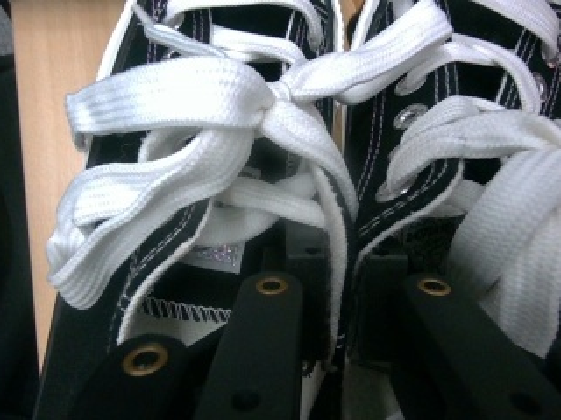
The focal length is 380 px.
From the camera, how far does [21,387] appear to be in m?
0.320

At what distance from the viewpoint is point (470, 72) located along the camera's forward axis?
12.0 centimetres

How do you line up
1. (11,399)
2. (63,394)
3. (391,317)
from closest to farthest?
(391,317), (63,394), (11,399)

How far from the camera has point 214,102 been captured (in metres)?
0.078

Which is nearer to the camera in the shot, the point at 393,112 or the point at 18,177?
the point at 393,112

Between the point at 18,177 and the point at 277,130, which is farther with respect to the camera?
the point at 18,177

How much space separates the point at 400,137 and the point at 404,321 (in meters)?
0.061

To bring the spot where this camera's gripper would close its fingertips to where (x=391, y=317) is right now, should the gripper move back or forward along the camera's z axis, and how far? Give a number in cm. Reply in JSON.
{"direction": "back", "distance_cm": 3.3}

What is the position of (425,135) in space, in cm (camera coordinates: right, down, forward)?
(3.5, -1.8, 9.2)

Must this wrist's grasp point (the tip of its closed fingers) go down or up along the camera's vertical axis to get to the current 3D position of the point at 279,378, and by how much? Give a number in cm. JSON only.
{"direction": "down", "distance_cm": 1.7}

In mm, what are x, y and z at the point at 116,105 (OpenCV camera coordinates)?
(-36, -23, 84)

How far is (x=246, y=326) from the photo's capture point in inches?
2.47

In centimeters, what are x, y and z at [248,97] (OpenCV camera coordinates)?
(-0.7, -2.3, 7.9)

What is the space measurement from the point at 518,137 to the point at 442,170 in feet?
0.057

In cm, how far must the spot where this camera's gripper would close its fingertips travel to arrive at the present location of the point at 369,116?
4.1

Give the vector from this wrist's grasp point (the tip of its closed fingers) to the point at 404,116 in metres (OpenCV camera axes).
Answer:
(0.025, -0.035, 0.002)

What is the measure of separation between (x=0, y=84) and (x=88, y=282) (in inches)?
14.25

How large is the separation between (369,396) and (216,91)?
75 mm

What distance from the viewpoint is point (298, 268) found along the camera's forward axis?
82 millimetres

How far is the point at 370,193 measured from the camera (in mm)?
106

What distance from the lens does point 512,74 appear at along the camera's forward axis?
0.383ft

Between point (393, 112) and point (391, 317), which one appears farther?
point (393, 112)

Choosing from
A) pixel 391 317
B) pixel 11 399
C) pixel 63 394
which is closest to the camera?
pixel 391 317

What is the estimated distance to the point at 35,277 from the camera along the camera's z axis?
0.919 ft

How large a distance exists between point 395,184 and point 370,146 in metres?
0.024

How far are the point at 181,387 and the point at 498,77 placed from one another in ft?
0.415

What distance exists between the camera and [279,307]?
68mm
